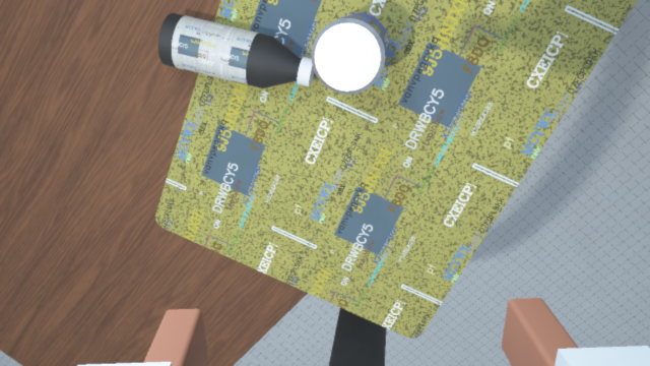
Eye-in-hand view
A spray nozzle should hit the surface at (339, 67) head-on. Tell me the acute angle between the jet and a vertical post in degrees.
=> 0
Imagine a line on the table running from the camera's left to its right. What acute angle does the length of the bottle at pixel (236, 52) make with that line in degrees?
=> 12
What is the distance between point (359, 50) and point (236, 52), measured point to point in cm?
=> 14.9
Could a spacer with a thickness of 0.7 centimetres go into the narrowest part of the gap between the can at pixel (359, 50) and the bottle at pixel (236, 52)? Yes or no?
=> Yes.
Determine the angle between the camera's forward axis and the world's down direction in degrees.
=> 23
